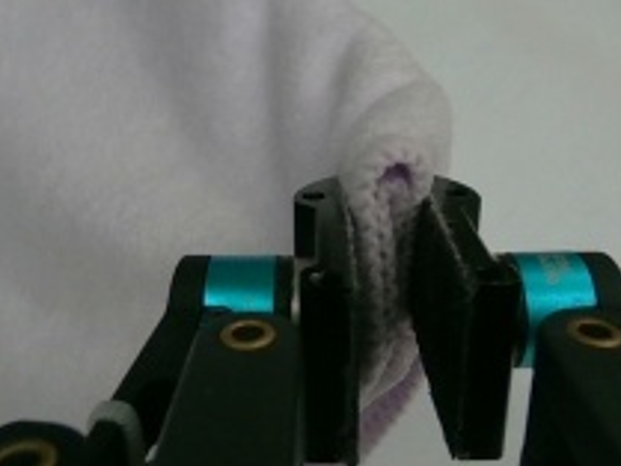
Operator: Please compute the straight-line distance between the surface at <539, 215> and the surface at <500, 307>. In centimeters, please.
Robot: 15.4
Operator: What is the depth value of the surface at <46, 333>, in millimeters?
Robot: 185
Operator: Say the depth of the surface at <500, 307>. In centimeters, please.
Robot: 7.8
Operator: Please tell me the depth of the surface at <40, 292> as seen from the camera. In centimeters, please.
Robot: 19.2
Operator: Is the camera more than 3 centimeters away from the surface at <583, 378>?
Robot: yep
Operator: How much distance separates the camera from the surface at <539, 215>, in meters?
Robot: 0.221
